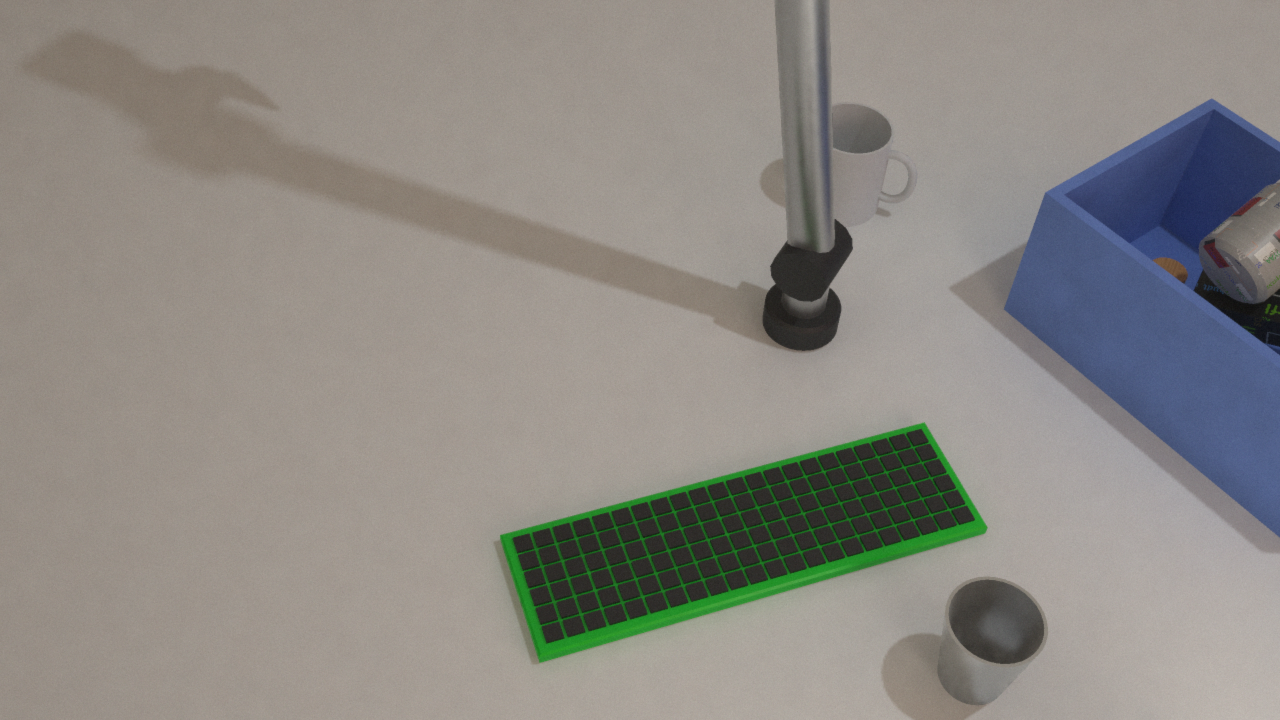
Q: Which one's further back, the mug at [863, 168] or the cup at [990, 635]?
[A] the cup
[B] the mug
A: B
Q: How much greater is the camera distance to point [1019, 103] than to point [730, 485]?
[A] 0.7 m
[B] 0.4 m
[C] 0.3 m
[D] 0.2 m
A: B
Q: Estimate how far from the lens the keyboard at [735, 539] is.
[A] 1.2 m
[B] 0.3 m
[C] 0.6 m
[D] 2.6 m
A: A
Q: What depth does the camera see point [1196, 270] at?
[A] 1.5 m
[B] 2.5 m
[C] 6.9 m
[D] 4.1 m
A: A
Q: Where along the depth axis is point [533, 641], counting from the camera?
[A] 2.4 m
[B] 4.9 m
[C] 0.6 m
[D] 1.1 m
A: D
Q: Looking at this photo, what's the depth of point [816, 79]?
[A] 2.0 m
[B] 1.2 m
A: B
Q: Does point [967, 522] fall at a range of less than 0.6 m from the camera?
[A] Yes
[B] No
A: B
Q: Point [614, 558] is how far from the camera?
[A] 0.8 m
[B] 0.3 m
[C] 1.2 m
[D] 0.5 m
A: C
